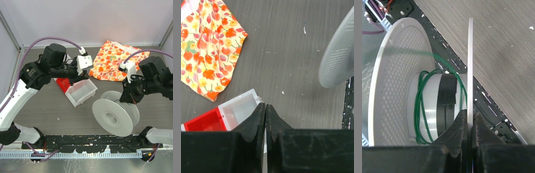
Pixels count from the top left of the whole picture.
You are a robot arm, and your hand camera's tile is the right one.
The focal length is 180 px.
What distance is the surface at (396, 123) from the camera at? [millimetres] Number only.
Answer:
148
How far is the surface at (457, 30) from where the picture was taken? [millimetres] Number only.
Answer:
493
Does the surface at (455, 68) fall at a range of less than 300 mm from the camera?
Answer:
no
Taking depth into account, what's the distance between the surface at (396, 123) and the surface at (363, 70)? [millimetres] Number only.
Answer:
564
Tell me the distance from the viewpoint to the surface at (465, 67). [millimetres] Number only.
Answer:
495
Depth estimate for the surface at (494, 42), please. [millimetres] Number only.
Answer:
454
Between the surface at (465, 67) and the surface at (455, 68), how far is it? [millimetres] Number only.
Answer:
31
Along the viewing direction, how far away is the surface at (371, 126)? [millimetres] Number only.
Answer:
121
